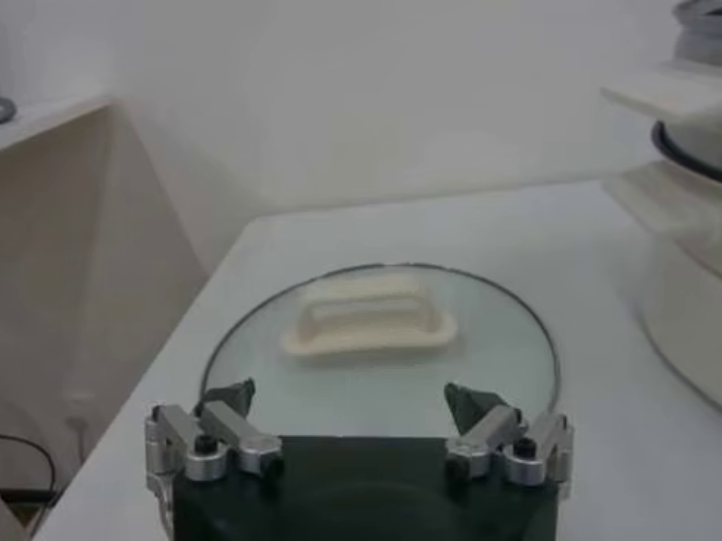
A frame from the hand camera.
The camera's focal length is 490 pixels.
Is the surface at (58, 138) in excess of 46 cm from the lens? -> yes
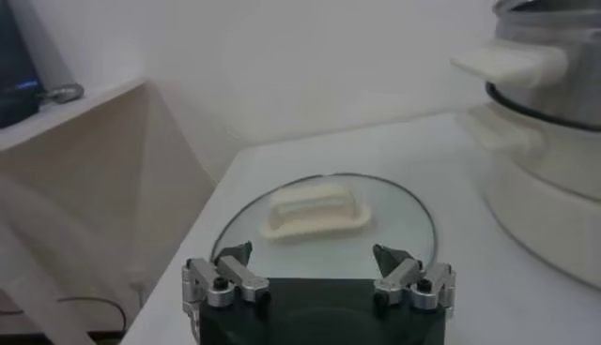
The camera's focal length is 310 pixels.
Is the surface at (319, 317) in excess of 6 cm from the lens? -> yes
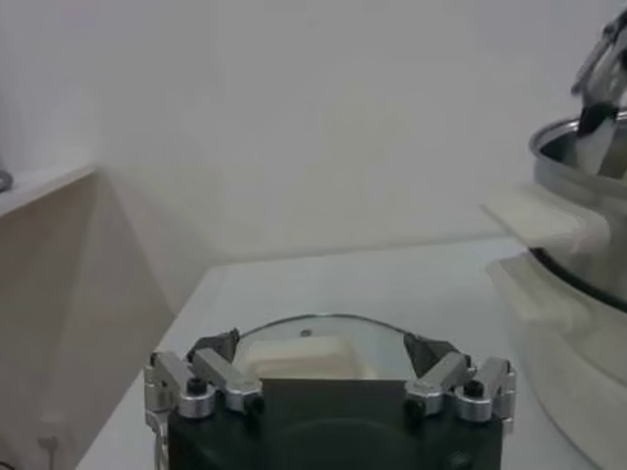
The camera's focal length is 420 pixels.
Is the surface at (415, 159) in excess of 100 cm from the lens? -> no
